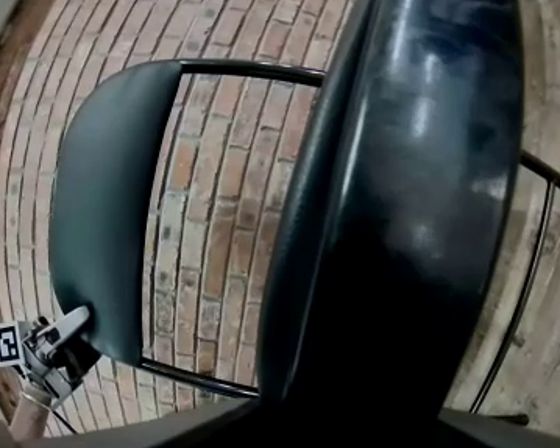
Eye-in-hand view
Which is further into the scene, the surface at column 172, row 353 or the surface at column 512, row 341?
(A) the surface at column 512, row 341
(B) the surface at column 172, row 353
B

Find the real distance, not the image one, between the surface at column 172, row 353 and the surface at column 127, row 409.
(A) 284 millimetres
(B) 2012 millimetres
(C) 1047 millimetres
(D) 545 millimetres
A

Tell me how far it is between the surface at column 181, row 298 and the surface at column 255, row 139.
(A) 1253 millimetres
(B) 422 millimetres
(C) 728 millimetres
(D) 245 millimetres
B

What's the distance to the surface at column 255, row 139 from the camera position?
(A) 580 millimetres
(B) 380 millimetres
A

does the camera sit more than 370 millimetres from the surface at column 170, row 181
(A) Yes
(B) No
A

